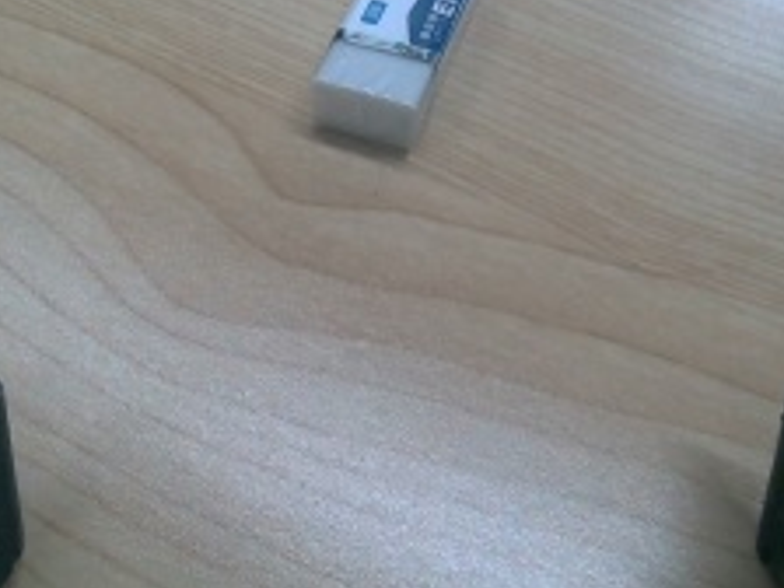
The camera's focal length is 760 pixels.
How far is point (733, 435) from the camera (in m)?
0.103
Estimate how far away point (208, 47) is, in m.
0.136
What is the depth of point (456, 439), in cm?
10.3
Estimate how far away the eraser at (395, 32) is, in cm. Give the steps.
True size ~ 1.8 cm
Endpoints: (346, 13), (447, 52)
Size in the image = sqrt((447 - 346)**2 + (52 - 13)**2) = 108 px
Depth = focal length * true size / size in the image = 760 * 1.8 / 108 = 12.7 cm
